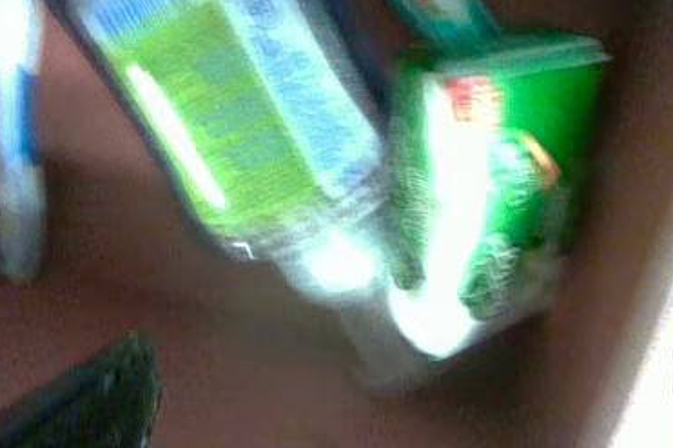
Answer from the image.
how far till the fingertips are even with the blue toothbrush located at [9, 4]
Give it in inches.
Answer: around 3.6 inches
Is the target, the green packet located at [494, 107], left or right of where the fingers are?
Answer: right
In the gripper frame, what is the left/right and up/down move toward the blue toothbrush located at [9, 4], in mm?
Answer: left: 107 millimetres, up: 40 millimetres
